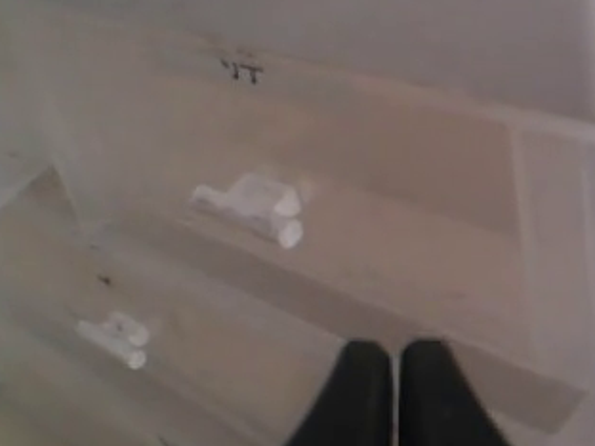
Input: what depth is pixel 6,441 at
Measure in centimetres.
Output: I'd say 41.9 centimetres.
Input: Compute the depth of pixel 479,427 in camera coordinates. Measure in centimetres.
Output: Maybe 9.3 centimetres.
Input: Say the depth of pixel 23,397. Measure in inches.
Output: Its depth is about 16.4 inches.
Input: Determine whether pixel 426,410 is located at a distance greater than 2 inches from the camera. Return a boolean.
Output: True
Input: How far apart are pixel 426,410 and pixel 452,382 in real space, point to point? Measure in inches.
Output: approx 0.3 inches
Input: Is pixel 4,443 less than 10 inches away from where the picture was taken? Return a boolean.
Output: False
